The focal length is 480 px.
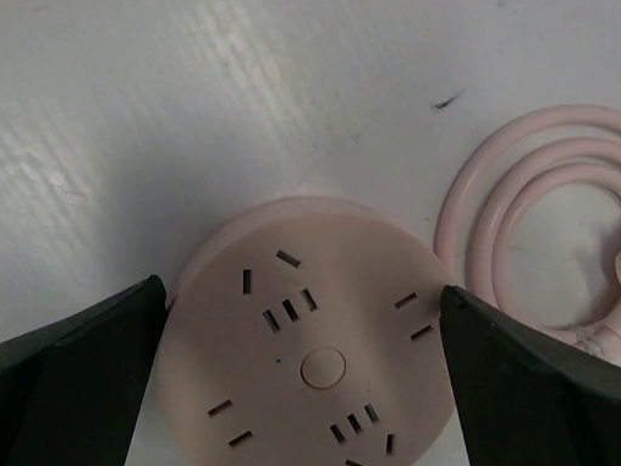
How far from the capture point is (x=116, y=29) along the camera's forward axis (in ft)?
0.474

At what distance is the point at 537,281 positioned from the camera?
188mm

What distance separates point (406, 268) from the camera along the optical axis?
0.138m

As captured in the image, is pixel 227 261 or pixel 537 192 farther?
pixel 537 192

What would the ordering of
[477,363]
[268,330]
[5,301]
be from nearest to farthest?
[477,363] → [268,330] → [5,301]

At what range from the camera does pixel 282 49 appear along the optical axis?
15.4 cm

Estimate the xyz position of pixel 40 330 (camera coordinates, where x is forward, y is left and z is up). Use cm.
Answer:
(10.3, 5.8, -2.1)

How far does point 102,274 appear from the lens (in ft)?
0.516

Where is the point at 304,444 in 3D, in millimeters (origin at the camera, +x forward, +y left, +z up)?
(141, 2, -63)

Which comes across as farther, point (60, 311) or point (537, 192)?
point (537, 192)

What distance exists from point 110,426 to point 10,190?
0.267ft

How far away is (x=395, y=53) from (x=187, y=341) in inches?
4.47

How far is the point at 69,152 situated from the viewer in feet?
0.488

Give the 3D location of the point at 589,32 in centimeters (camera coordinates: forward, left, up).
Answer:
(17.2, -10.2, 7.4)

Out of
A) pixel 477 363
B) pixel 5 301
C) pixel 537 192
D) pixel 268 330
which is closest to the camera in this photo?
pixel 477 363

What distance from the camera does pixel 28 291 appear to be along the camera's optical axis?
0.154m

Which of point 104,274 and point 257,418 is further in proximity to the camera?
point 104,274

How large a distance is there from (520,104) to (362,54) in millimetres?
62

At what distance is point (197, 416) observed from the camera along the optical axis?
0.441 feet

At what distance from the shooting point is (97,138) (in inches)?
5.88

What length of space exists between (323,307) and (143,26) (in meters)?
0.100

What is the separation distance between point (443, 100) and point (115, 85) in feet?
0.355

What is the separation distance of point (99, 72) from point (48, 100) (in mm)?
17
